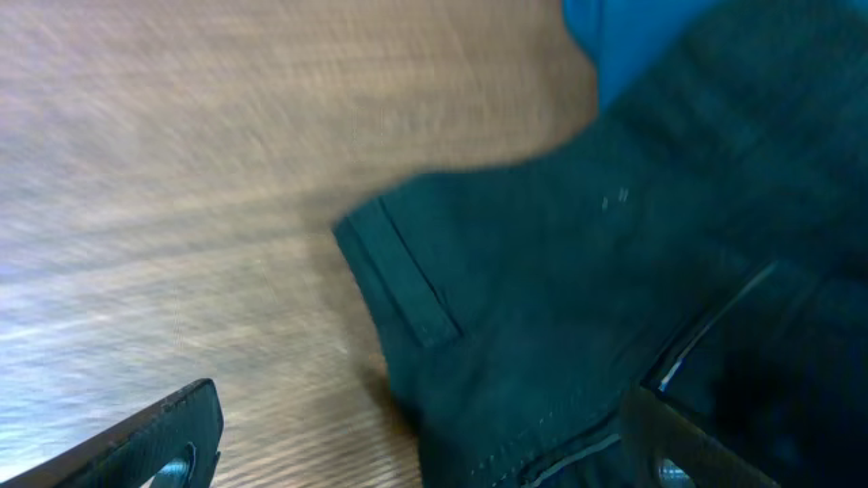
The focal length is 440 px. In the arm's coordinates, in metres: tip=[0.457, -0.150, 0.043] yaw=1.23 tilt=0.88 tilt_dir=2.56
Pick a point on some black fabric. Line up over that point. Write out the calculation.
Black fabric: pixel (544, 266)
Spot straight below the gripper: (385, 413)
Error right in the picture ~ 0.056 m
Error up in the picture ~ 0.052 m
Picture right, in the arm's axes = (cos(yaw), sin(yaw)) = (cos(1.23), sin(1.23)) = (0.334, 0.942)
Picture up, in the arm's axes = (-sin(yaw), cos(yaw)) = (-0.942, 0.334)
Move = error right * picture right + error up * picture up = 0.056 * (0.334, 0.942) + 0.052 * (-0.942, 0.334) = (-0.030, 0.070) m
Target = tip + move = (0.457, -0.150) + (-0.030, 0.070) = (0.427, -0.080) m
Distance to move = sqrt((-0.030)**2 + 0.070**2) = 0.076 m
Already lined up (within 0.02 m)? 0.076 >= 0.02, so no
